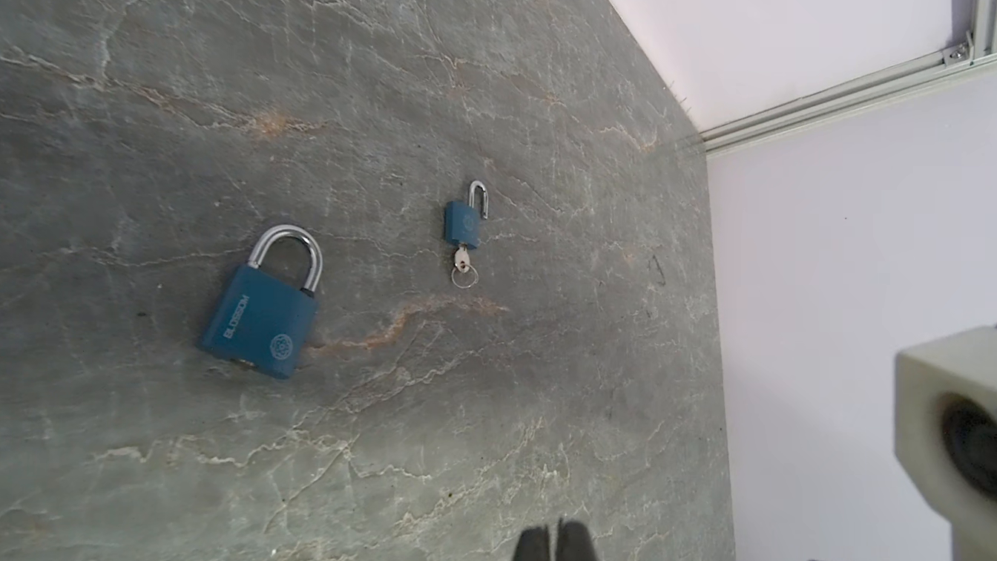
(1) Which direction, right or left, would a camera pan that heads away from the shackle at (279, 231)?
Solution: right
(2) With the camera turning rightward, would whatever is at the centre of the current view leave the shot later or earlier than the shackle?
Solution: later
